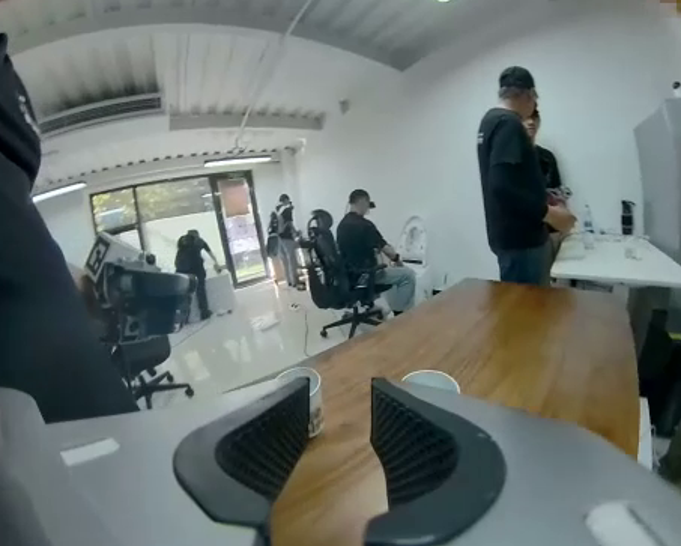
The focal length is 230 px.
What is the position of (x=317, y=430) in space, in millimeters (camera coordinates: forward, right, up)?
(305, -34, -241)

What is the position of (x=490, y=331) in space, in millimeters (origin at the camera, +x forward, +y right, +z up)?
(487, 366, -145)

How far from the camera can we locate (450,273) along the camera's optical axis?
2300mm

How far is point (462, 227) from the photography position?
2.078 m

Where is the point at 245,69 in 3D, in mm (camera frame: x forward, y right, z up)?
(1844, -1035, 2211)

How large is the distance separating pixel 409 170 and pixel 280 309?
243.8cm

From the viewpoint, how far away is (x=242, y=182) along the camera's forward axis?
4495mm

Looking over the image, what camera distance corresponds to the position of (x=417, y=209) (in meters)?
2.451

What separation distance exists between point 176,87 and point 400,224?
10.168ft

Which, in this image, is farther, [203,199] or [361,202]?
[203,199]

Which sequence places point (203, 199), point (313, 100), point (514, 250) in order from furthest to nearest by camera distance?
point (203, 199)
point (313, 100)
point (514, 250)

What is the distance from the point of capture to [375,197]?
292.3 centimetres

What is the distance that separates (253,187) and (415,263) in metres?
3.940

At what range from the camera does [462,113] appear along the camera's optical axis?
1.736 metres

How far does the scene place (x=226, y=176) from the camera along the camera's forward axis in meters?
4.309

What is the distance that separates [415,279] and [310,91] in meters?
2.805

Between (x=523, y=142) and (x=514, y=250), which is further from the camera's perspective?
(x=514, y=250)

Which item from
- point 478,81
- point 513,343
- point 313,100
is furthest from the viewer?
point 313,100

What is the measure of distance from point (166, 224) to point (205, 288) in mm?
1922

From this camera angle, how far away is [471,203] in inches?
76.37

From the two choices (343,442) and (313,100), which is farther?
(313,100)

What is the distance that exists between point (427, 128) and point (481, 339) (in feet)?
7.901

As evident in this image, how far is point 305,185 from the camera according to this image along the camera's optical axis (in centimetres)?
432.3
